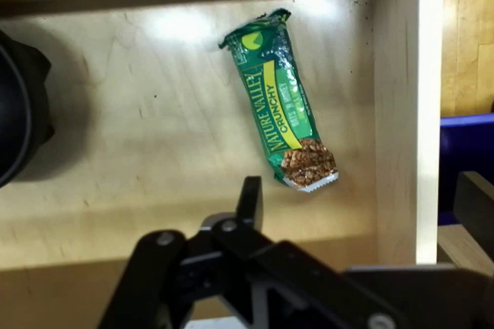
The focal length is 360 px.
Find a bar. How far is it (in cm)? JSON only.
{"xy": [281, 105], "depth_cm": 25.7}
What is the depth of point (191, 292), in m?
0.105
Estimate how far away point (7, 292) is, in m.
0.310
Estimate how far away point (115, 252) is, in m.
0.305
